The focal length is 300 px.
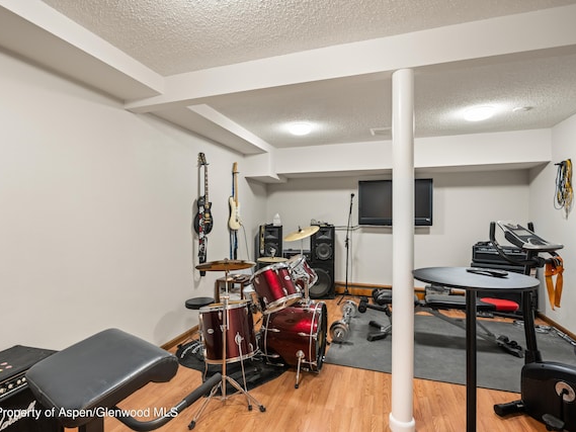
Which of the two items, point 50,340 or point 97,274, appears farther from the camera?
point 97,274

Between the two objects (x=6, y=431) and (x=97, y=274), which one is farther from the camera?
(x=97, y=274)

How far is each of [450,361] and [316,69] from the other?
280 cm

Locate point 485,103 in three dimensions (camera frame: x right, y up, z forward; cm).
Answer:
(195, 111, 309)

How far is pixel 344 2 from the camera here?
1.66m

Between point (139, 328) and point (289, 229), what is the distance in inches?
133

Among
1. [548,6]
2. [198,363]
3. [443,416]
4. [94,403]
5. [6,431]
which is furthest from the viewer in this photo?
[198,363]

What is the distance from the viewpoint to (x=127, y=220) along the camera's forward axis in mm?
2639

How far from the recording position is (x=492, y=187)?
15.7 ft

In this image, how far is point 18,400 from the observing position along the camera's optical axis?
1.43 m

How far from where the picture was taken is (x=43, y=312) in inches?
77.1

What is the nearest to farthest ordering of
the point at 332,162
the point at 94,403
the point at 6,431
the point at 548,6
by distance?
the point at 94,403
the point at 6,431
the point at 548,6
the point at 332,162

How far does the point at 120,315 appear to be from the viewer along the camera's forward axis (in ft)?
8.35

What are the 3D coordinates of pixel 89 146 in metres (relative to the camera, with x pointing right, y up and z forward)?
(-1.53, 0.54, 2.30)

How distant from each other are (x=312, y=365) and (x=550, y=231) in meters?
3.53

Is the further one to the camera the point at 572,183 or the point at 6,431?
the point at 572,183

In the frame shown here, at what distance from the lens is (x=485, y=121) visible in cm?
365

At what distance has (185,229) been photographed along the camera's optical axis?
11.0 ft

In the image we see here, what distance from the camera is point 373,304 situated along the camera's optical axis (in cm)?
469

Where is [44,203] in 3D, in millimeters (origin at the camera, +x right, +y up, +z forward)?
(-1624, 80, 1975)

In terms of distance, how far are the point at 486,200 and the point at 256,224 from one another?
12.0 ft

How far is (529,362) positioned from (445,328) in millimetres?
1601

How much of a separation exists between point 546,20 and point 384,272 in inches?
161
